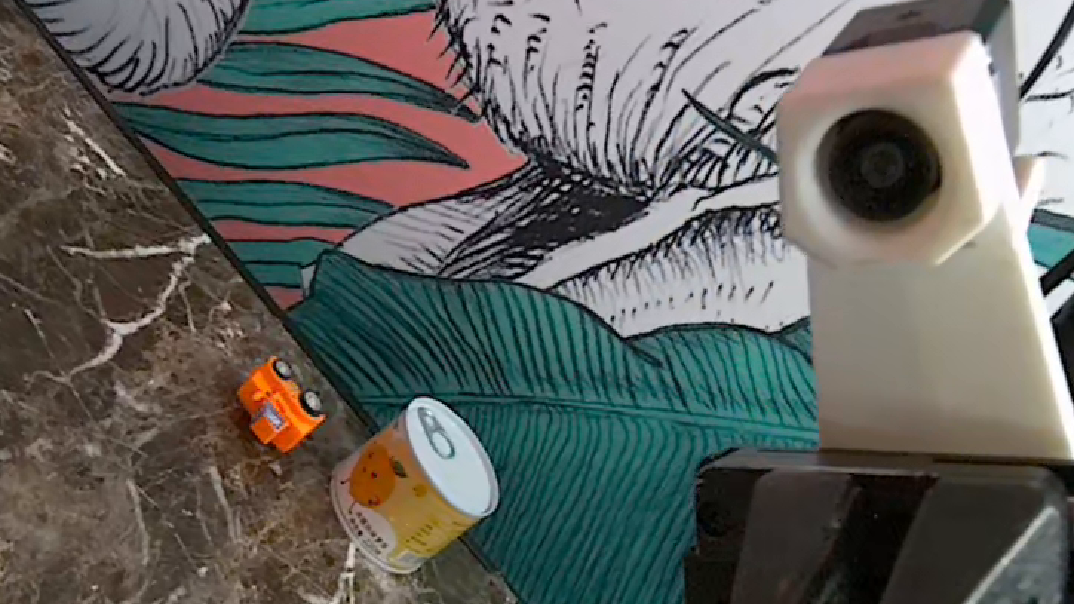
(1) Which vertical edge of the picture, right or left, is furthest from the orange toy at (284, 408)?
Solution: right
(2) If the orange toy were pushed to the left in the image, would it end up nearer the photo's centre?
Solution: no
